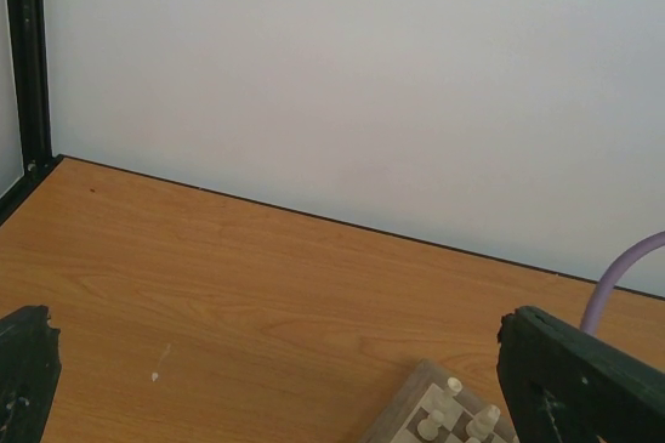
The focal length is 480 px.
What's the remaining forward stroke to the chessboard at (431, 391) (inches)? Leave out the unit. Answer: 9.6
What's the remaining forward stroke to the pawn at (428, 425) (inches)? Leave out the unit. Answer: 8.0
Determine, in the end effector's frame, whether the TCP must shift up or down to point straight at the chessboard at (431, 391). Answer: down
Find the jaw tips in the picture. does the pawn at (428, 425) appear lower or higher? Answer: lower
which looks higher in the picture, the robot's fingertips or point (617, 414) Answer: the robot's fingertips
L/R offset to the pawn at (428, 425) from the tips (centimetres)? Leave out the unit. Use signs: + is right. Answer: 13.0
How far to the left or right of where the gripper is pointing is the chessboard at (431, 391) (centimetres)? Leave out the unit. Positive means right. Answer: 14.5
